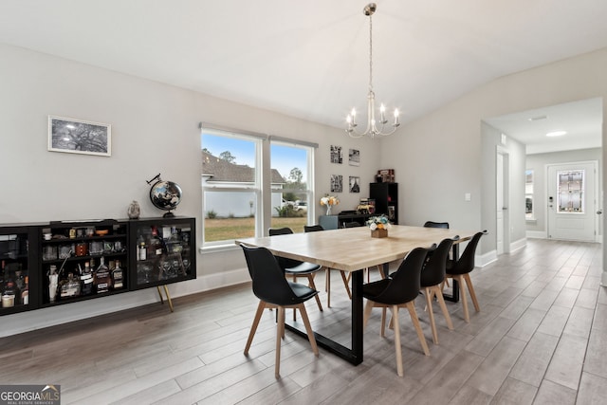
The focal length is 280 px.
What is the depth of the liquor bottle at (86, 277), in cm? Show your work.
Edges: (85, 261), (89, 294)
Actual size ≈ 30.2 cm
Size in the image = √((89 − 85)² + (294 − 261)²) = 33 px
Distance from the camera = focal length × actual size / size in the image = 280 × 30.2 / 33 = 256.2 cm
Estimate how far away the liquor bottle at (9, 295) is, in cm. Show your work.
Edges: (9, 280), (9, 307)
Actual size ≈ 22.4 cm
Size in the image = 307 − 280 = 27 px
Distance from the camera = focal length × actual size / size in the image = 280 × 22.4 / 27 = 232.3 cm
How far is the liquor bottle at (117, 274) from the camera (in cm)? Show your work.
Edges: (116, 260), (119, 289)
Actual size ≈ 28.5 cm
Size in the image = √((119 − 116)² + (289 − 260)²) = 29 px
Distance from the camera = focal length × actual size / size in the image = 280 × 28.5 / 29 = 275.2 cm
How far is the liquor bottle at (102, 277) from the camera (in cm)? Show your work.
Edges: (100, 257), (104, 292)
Actual size ≈ 33.7 cm
Size in the image = √((104 − 100)² + (292 − 257)²) = 35 px
Distance from the camera = focal length × actual size / size in the image = 280 × 33.7 / 35 = 269.6 cm
